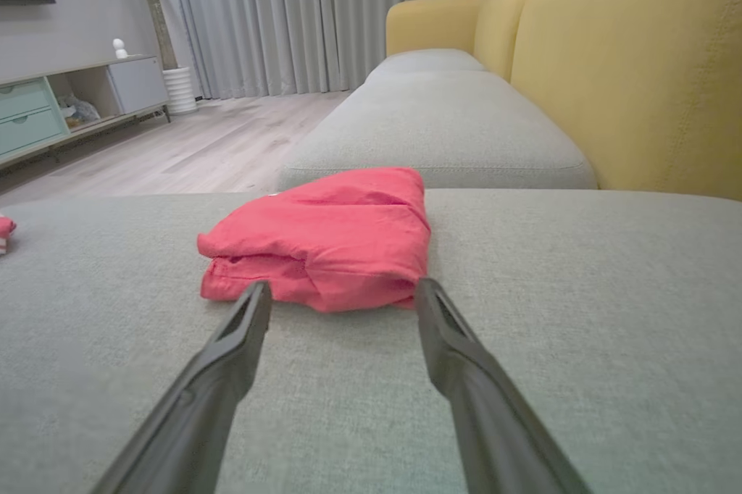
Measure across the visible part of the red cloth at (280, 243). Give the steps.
Real size ≈ 16.0 cm
Endpoints: (199, 248), (429, 235)
Apparent size = √((429 - 199)² + (248 - 235)²) = 230 px
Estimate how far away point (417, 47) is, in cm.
255.3
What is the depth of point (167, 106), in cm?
301.8
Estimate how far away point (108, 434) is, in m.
0.181
